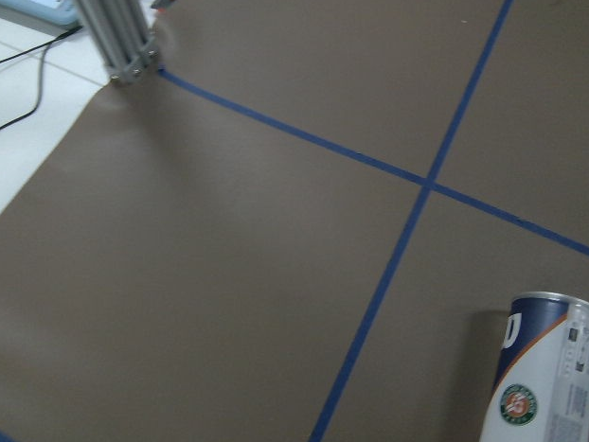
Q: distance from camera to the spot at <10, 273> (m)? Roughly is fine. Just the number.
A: 0.43
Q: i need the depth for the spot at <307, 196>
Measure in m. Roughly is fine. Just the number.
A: 0.46
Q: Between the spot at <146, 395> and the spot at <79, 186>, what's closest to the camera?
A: spot at <146, 395>
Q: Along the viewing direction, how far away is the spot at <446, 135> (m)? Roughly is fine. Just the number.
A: 0.49
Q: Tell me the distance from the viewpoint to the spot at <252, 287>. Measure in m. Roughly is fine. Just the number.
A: 0.43
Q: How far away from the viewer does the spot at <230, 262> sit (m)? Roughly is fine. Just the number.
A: 0.44
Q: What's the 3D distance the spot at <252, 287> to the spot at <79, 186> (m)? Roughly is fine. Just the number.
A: 0.22
